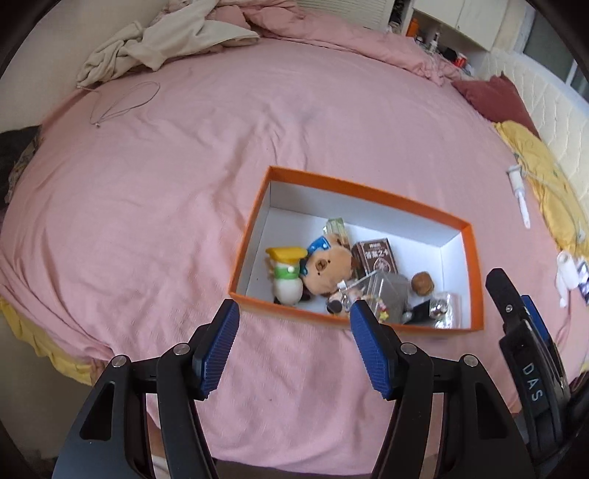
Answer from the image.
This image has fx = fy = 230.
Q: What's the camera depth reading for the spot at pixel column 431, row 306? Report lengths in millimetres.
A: 199
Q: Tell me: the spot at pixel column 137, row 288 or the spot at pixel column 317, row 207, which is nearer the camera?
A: spot at pixel column 137, row 288
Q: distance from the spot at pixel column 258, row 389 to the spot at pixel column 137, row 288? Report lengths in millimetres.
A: 159
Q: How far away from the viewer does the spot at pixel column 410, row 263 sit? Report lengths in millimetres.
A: 253
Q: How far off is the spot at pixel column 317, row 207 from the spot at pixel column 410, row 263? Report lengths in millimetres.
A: 134
